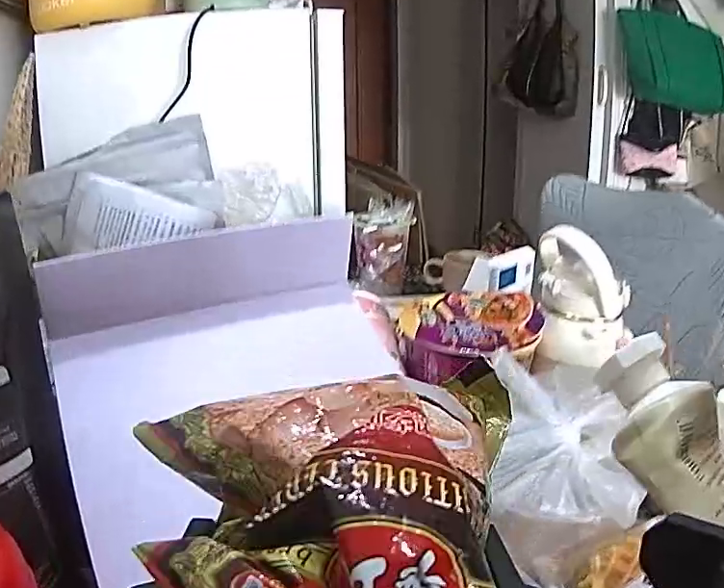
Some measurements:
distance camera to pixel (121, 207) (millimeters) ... 472
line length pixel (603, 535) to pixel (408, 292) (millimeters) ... 570
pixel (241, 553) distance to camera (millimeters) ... 77
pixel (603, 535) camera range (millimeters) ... 317
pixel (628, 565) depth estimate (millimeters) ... 308
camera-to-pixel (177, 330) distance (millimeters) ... 380
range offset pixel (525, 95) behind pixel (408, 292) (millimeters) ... 1276
